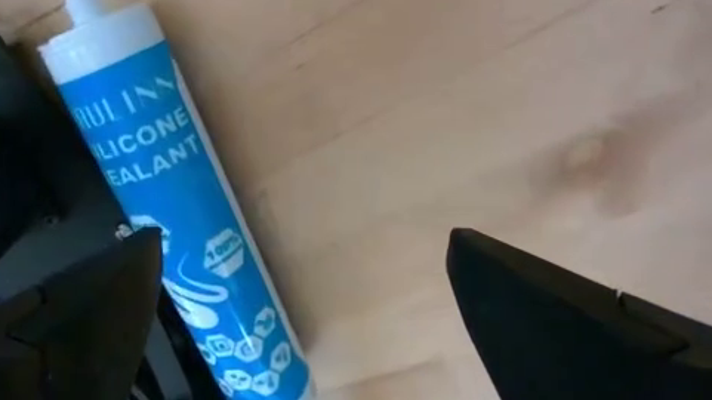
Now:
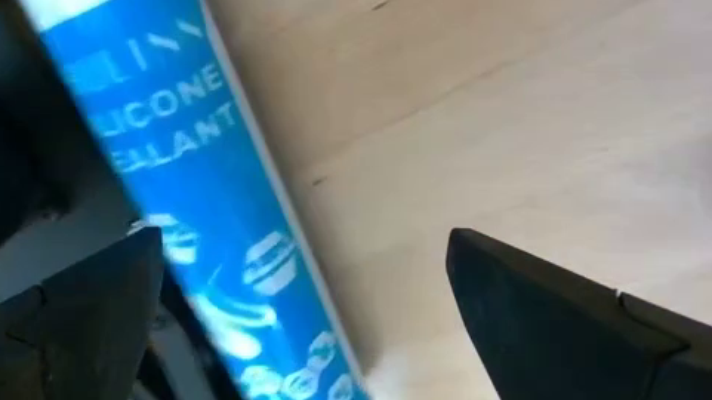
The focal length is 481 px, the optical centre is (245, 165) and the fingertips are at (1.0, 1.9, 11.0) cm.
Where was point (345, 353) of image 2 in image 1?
[284, 325]
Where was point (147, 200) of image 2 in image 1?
[132, 205]
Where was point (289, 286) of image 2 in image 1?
[238, 271]
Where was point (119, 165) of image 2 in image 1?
[112, 179]
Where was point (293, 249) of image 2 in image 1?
[242, 243]
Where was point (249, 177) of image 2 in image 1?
[209, 189]
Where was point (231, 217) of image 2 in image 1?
[195, 218]
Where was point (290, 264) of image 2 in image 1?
[239, 254]
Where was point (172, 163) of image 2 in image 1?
[152, 178]
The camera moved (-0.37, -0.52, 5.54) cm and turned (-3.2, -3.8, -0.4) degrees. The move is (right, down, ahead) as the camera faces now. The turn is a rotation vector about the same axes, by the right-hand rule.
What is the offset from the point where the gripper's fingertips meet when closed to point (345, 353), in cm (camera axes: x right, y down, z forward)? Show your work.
In image 1: (284, 325)
Lens distortion: small
Without the rotation = (284, 325) rotated by (3.2, 3.8, 0.4) degrees = (314, 297)
Shift in y = 297 - 353 = -56 px
Pixels from centre = 297 - 165 = 132 px
Depth = (focal length * move down - pixels from centre * move ahead) / shift = (481 * (-0.52) - 132 * 5.54) / (-56) = (-250.12 - 731.28) / (-56) = -981.4 / (-56) = 17.5 cm
Right of the camera = (x - centre x) * depth / focal length = (345 - 245) * 17.5 / 481 = 3.6 cm
Down from the camera = (y - centre y) * depth / focal length = (353 - 165) * 17.5 / 481 = 6.8 cm
Offset = (right, down, depth) - fingertips = (3.6, 6.8, 17.5) - (1.0, 1.9, 11.0) = (2.6, 4.9, 6.5) cm
Between the fingers? no
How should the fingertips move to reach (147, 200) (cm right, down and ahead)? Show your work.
In image 1: (132, 205)
Lens distortion: small
Without the rotation = (132, 205) rotated by (3.2, 3.8, 0.4) degrees = (165, 177)
Shift in y = 177 - 200 = -23 px
Pixels from centre = 177 - 165 = 12 px
Depth = (focal length * move down - pixels from centre * move ahead) / shift = (481 * (-0.52) - 12 * 5.54) / (-23) = (-250.12 - 66.48) / (-23) = -316.6 / (-23) = 13.8 cm
Right of the camera = (x - centre x) * depth / focal length = (147 - 245) * 13.8 / 481 = -2.8 cm
Down from the camera = (y - centre y) * depth / focal length = (200 - 165) * 13.8 / 481 = 1.0 cm
Offset = (right, down, depth) - fingertips = (-2.8, 1.0, 13.8) - (1.0, 1.9, 11.0) = (-3.8, -0.9, 2.8) cm
Between the fingers? no
